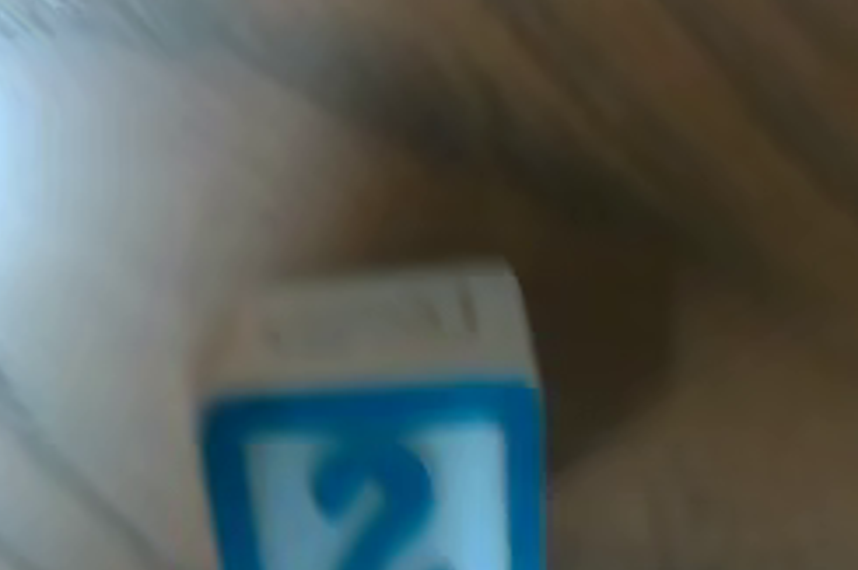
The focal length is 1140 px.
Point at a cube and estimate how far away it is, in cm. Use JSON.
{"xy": [372, 379], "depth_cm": 9.9}
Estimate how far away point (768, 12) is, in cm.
11.1
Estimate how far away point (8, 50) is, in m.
0.117
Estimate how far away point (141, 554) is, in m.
0.140
